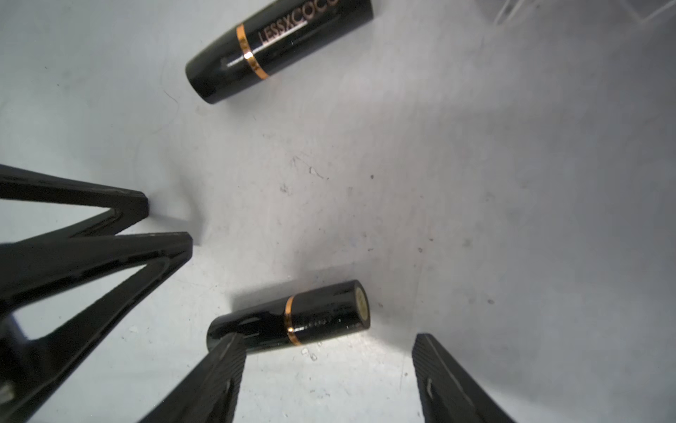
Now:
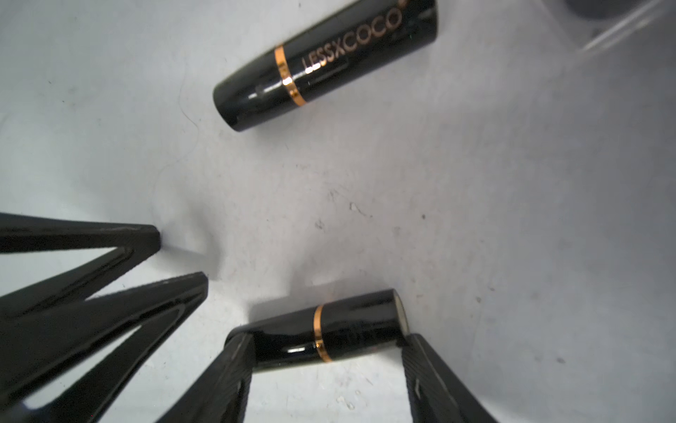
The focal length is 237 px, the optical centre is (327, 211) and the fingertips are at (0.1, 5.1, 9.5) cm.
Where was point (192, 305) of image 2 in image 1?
[176, 262]
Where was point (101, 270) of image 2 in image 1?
[93, 229]
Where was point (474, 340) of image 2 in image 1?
[418, 287]
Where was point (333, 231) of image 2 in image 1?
[296, 194]
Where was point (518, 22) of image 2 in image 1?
[445, 1]
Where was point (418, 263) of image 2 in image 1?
[368, 220]
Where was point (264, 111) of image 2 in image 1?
[230, 83]
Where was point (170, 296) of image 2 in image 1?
[157, 246]
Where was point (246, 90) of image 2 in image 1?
[213, 64]
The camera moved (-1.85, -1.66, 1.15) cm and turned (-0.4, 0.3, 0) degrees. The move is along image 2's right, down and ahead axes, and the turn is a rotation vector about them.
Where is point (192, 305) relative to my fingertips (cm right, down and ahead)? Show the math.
In image 1: (176, 262)
Lens distortion: small
Without the rotation = (176, 262) rotated by (0.4, -0.3, 0) degrees = (174, 260)
Parallax in y = 260 − 305 = -45 px
Pixels from centre = 260 − 211 = 49 px
Depth = (focal length × move down − pixels from centre × move ahead) ÷ parallax = (237 × (-1.66) − 49 × 1.15) ÷ (-45) = (-393.42 − 56.35) ÷ (-45) = -449.77 ÷ (-45) = 10.0 cm
Right of the camera ≈ -5.7 cm
Down from the camera ≈ 3.7 cm
From the fingertips = (right, down, depth) − fingertips = (-5.7, 3.7, 10.0) − (0.1, 5.1, 9.5) = (-5.8, -1.4, 0.5) cm
Is that point where the fingertips would close? no
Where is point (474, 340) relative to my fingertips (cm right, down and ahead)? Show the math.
In image 1: (418, 287)
Lens distortion: small
Without the rotation = (418, 287) rotated by (0.4, -0.3, 0) degrees = (416, 285)
Parallax in x = 416 − 474 = -58 px
Pixels from centre = 416 − 327 = 89 px
Depth = (focal length × move right − pixels from centre × move ahead) ÷ parallax = (237 × (-1.85) − 89 × 1.15) ÷ (-58) = (-438.45 − 102.35) ÷ (-58) = -540.8 ÷ (-58) = 9.3 cm
Right of the camera ≈ 5.8 cm
Down from the camera ≈ 4.7 cm
From the fingertips = (right, down, depth) − fingertips = (5.8, 4.7, 9.3) − (0.1, 5.1, 9.5) = (5.7, -0.4, -0.2) cm
Is that point where the fingertips would close? no
